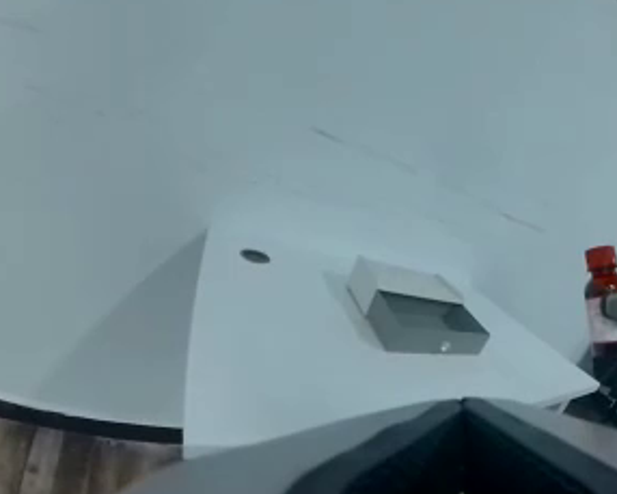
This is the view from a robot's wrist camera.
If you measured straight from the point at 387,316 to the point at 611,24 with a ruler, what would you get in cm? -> 134.2 centimetres.
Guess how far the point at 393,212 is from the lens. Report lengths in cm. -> 87.7 centimetres.
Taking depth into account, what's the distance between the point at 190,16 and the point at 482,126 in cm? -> 77.6 centimetres.
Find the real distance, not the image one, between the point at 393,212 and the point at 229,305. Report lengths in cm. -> 52.6 centimetres.
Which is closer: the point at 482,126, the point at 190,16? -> The point at 190,16.
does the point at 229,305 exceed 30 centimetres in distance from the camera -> Yes.
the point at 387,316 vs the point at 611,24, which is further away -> The point at 611,24.
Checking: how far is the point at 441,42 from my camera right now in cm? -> 71.3 centimetres.
